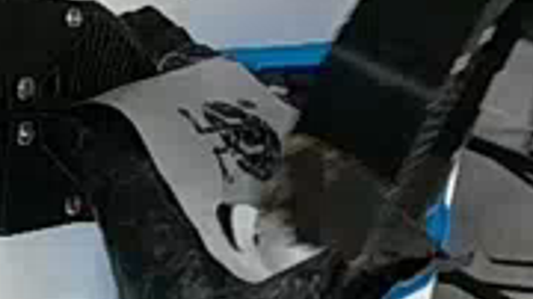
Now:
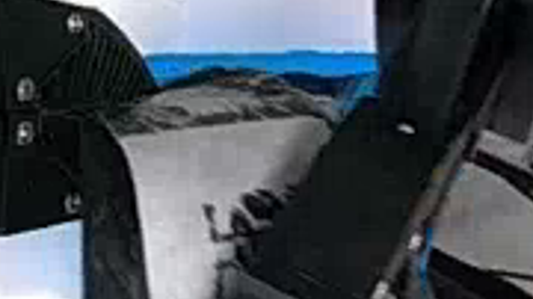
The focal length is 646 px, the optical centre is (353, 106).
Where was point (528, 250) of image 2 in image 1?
[532, 236]
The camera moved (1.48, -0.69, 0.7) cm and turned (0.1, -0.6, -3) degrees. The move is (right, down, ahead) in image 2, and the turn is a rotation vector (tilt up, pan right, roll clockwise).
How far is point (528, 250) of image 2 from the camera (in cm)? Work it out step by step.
Match in image 1: (532, 236)
Lens distortion: small
With the camera's turn undone = (532, 236) rotated by (-0.1, 0.6, 3) degrees = (532, 247)
Parallax in x = 532 − 528 = 4 px, too small to triangulate
Depth ≈ 266.1 cm
